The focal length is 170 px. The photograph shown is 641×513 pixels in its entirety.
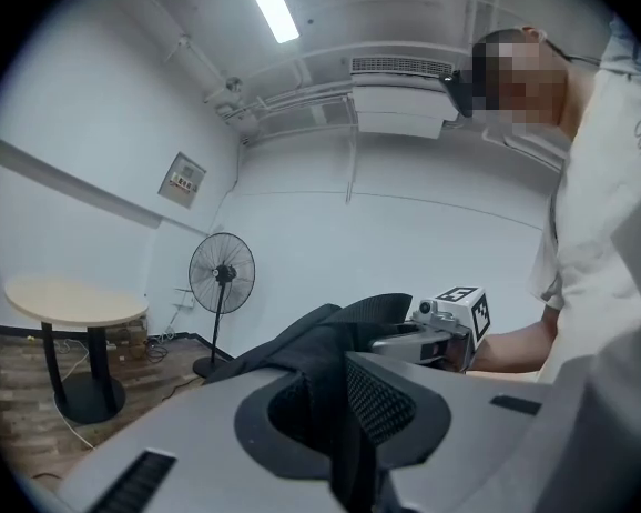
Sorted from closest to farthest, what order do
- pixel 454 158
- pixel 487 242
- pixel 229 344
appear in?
pixel 487 242 → pixel 454 158 → pixel 229 344

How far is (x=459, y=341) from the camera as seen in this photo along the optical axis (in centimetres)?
14.8

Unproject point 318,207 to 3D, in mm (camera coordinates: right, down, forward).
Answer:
(-21, -534, 1773)

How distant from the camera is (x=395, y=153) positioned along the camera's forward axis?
1648mm

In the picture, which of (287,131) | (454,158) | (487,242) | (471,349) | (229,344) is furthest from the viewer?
(287,131)

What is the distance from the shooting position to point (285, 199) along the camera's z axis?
6.356 feet

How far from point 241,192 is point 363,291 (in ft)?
6.905

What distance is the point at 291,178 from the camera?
6.529 feet

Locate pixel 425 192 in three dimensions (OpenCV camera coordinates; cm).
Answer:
(104.0, -65.9, 145.1)

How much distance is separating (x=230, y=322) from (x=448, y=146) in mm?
3359

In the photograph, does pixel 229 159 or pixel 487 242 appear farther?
pixel 229 159

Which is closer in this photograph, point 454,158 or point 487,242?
point 487,242

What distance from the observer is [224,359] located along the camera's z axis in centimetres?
167.5

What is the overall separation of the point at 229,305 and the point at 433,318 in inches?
69.19

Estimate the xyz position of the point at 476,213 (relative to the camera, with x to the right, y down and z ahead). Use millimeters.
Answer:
(1515, -449, 1238)

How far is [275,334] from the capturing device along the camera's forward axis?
1.606 meters

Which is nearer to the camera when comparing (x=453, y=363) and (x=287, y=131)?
(x=453, y=363)

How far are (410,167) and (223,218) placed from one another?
246.0cm

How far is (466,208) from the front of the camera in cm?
128.4

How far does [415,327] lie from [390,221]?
1.472 metres

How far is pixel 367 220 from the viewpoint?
1.577m

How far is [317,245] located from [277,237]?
49.5 cm

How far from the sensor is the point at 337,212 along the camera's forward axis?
1.691 m
